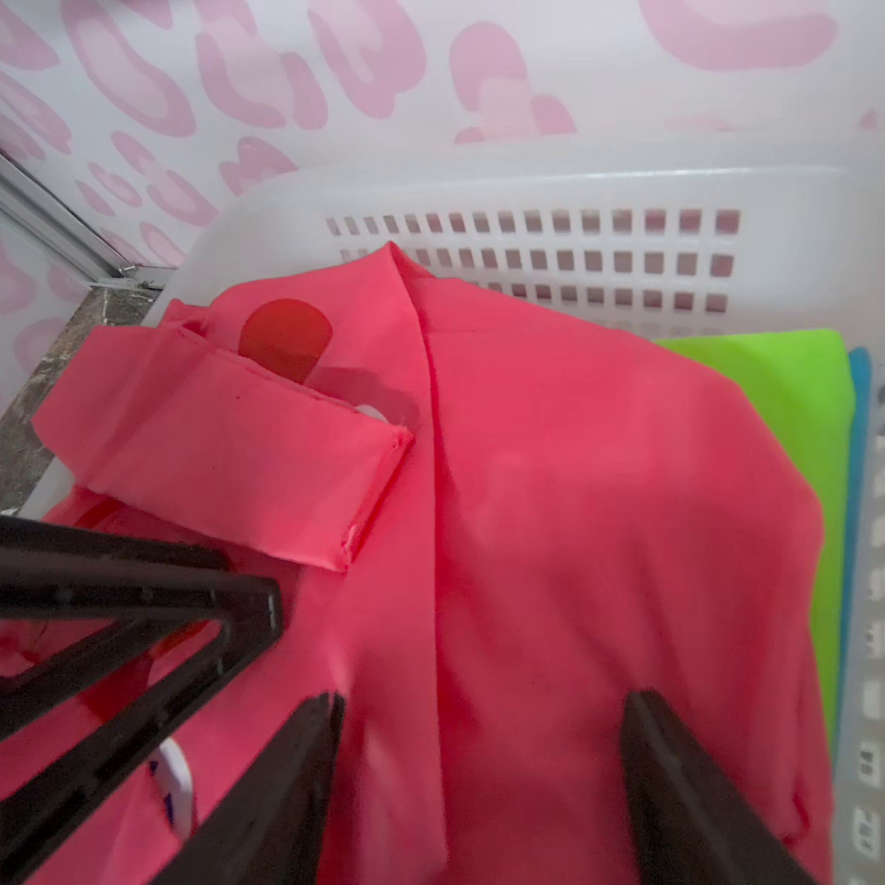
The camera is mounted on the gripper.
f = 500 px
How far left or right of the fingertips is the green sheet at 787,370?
Right: 7.1 centimeters.
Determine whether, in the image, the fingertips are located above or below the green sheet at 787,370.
Below.
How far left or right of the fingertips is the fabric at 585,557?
Right: 2.3 centimeters.
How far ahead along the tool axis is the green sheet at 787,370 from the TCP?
4.6 centimeters.
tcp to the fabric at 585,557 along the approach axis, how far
1.9 centimeters.
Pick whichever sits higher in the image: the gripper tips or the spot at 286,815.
The gripper tips.
